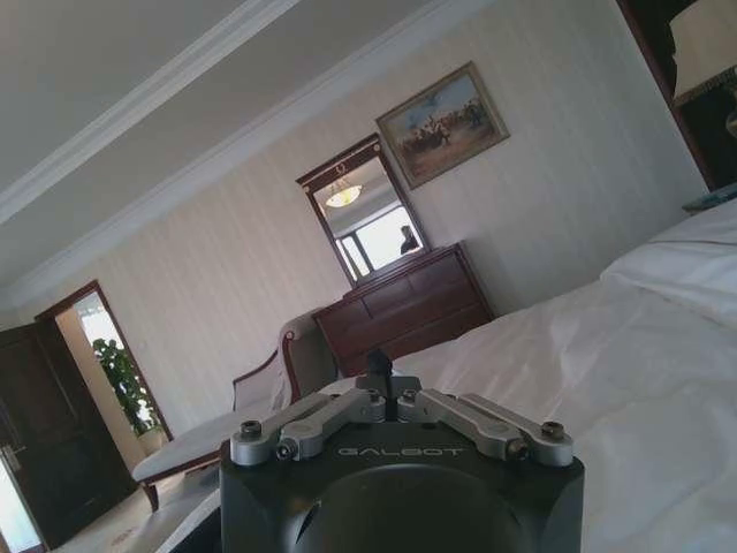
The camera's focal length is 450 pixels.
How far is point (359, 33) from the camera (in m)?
3.103
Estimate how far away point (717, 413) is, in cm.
49.7
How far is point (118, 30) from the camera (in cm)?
223.9
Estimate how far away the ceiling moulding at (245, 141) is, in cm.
351.7
